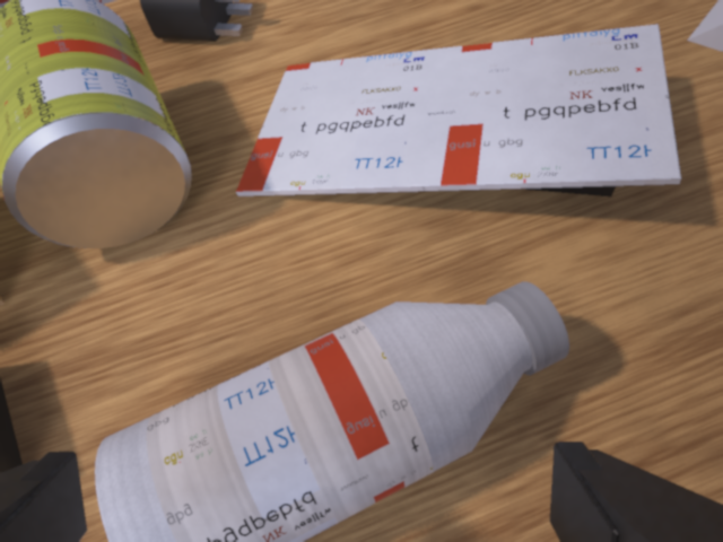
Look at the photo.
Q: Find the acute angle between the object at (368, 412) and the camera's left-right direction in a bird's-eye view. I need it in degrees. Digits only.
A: 26
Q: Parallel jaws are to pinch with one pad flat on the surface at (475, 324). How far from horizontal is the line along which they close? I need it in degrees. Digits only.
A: 63
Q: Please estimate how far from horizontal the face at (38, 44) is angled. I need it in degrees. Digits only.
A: 2
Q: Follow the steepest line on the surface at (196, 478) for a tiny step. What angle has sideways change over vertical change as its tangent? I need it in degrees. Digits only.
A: 76
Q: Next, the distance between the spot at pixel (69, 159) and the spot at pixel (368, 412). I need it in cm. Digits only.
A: 15.5
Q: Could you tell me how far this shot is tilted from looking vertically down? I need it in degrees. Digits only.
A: 33
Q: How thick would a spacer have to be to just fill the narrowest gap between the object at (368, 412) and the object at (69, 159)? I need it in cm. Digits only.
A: 10.4
